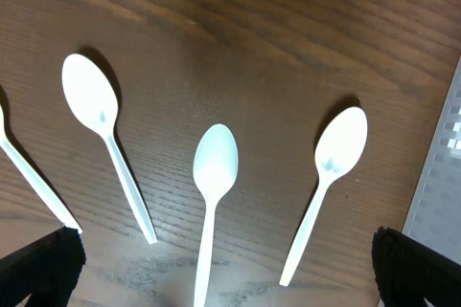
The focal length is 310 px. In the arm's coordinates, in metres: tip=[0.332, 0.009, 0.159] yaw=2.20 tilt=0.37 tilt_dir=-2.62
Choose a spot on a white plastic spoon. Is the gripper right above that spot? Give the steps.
White plastic spoon: pixel (216, 160)
Spot straight below the gripper: (213, 159)
Offset right in the picture ≈ 0.003 m
Offset up in the picture ≈ -0.001 m
Picture right, in the arm's axes = (cos(yaw), sin(yaw)) = (cos(2.20), sin(2.20)) = (-0.589, 0.808)
Picture up, in the arm's axes = (-sin(yaw), cos(yaw)) = (-0.808, -0.589)
Move = offset right × picture right + offset up × picture up = 0.003 × (-0.589, 0.808) + (-0.001) × (-0.808, -0.589) = (-0.001, 0.003) m
New position = tip + move = (0.332, 0.009) + (-0.001, 0.003) = (0.331, 0.012) m
Length of the move = √((-0.001)² + 0.003²) = 0.003 m
Lined up (within 0.02 m)? 0.003 < 0.02, so yes
